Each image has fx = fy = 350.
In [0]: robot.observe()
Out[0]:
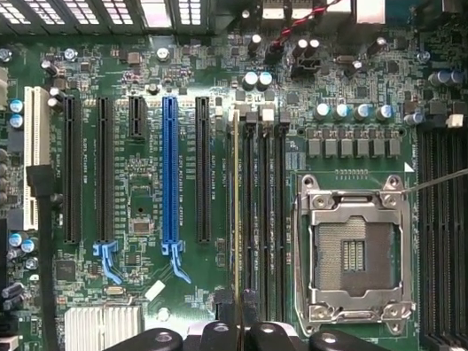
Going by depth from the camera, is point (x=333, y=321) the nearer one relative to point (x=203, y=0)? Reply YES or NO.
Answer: NO
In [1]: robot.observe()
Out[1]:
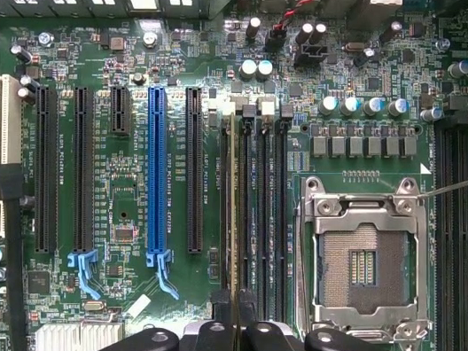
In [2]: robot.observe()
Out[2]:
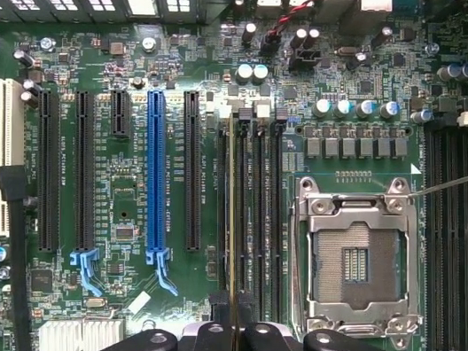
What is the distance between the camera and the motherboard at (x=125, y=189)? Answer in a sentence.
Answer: It's roughly 198 millimeters from the lens.
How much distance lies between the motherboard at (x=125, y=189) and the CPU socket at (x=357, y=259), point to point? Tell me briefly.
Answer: Best guess: 141 millimeters.
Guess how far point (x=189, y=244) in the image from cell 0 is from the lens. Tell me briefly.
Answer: Approximately 218 millimeters.
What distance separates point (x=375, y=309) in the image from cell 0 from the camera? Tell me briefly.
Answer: 222 millimeters from the camera.
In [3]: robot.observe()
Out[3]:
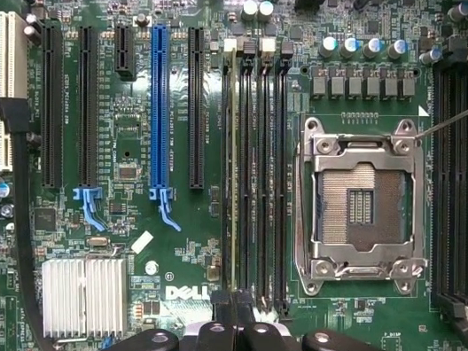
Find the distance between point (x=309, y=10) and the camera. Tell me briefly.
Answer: Close to 208 millimeters.
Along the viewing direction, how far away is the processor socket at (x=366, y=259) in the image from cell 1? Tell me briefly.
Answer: Close to 199 millimeters.
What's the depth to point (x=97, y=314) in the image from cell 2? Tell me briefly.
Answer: Maybe 193 millimeters.
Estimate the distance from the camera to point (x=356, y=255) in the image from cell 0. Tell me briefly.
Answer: Roughly 224 millimeters from the viewpoint.
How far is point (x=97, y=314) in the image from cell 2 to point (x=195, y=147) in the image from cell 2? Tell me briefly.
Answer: Roughly 111 millimeters.
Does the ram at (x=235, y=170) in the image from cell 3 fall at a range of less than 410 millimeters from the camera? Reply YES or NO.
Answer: YES
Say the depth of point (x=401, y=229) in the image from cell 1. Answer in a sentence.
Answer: I'd say 200 millimeters.
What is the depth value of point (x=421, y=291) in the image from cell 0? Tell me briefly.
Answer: 228 millimeters.
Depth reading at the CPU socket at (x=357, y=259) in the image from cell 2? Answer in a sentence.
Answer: It's about 206 millimeters away.
